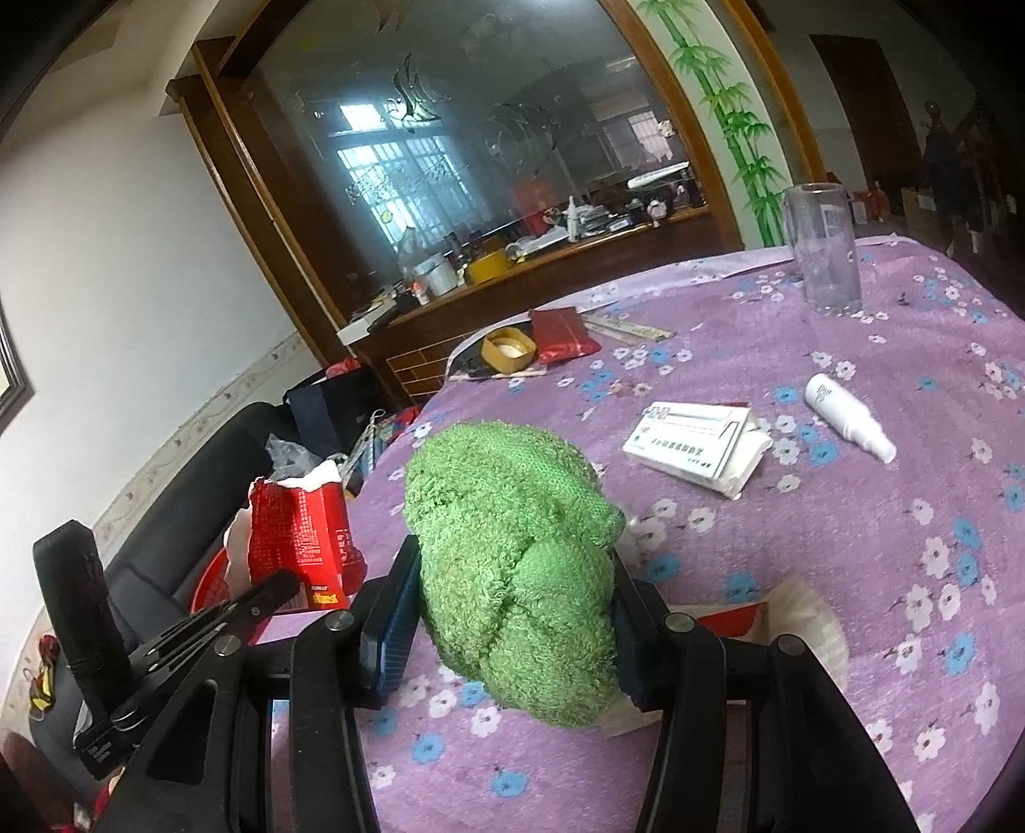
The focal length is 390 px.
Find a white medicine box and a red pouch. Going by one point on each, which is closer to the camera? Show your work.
White medicine box: at (692, 443), depth ~ 24.5 cm
Red pouch: at (564, 334), depth ~ 54.0 cm
Compare the depths: 24.5 < 54.0
Closer: white medicine box
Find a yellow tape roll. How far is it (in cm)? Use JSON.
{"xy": [508, 350], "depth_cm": 55.6}
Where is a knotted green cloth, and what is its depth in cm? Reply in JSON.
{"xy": [513, 564], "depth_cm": 8.5}
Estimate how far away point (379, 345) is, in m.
1.256
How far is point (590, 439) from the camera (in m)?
0.359
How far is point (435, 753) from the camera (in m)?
0.177
